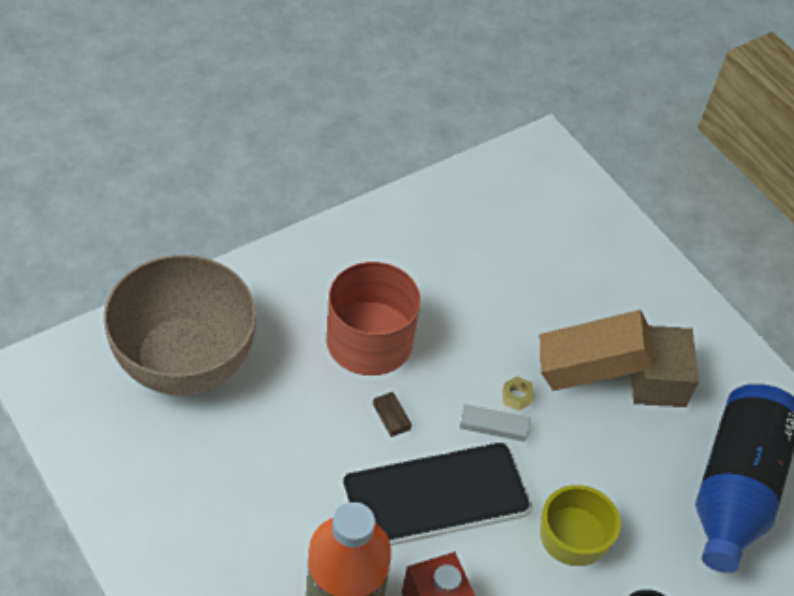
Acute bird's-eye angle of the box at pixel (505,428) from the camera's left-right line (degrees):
11
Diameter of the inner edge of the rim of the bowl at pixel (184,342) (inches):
5
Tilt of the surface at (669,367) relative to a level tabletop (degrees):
0
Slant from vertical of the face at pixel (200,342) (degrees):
90
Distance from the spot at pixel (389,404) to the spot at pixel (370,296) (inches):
5
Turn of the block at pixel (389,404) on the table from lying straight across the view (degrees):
64
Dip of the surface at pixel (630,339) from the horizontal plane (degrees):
30
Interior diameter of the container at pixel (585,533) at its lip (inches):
2
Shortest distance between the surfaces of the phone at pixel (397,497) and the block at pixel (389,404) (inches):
1
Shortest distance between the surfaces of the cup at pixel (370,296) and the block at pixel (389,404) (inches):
1
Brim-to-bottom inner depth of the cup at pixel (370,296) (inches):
2
